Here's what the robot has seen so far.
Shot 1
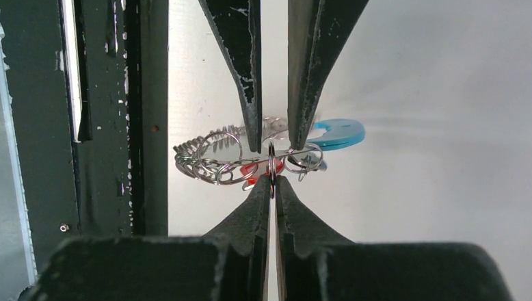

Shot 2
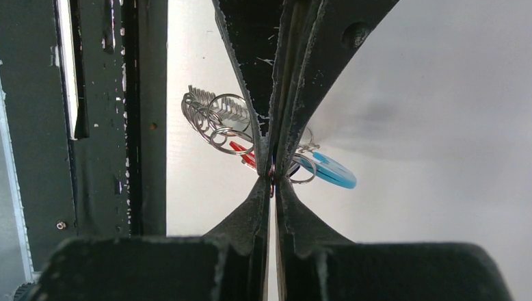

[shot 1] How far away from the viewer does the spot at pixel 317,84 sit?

10.8cm

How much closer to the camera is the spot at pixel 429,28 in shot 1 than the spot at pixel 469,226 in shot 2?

6.9cm

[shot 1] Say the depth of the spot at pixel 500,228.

34.6cm

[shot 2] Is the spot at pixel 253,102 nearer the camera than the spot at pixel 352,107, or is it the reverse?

the spot at pixel 253,102

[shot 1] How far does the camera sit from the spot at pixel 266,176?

13.7cm

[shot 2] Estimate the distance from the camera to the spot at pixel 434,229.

35.2cm

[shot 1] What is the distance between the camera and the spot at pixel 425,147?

31.8cm

